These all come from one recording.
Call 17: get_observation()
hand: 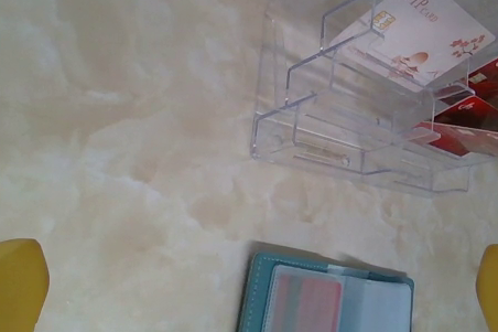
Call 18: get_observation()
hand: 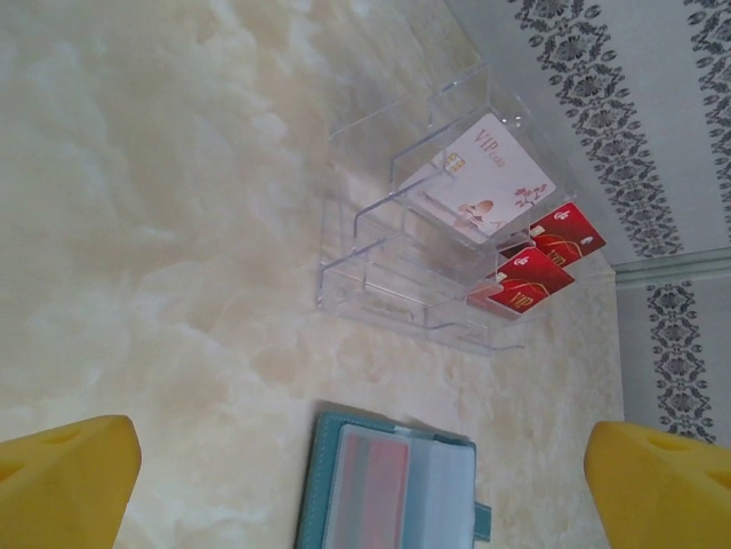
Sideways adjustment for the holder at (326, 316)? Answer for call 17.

right 3.8 cm

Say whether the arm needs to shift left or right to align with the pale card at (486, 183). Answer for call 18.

right

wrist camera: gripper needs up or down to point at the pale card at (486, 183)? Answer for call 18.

up

